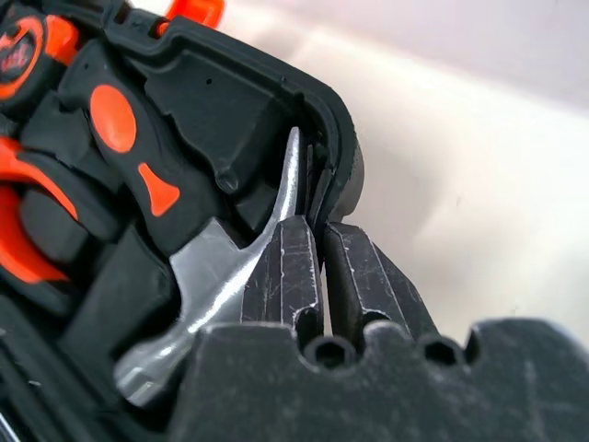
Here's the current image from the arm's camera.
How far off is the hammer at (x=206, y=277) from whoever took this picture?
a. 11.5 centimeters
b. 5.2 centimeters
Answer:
a
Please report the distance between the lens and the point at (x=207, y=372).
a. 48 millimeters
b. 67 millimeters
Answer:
a
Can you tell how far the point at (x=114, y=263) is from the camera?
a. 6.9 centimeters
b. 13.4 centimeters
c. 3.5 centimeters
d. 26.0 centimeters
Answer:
b
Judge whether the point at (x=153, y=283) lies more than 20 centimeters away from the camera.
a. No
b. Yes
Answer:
a
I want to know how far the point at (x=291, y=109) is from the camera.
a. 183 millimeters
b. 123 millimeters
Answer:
b
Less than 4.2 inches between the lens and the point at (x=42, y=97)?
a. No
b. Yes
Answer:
a
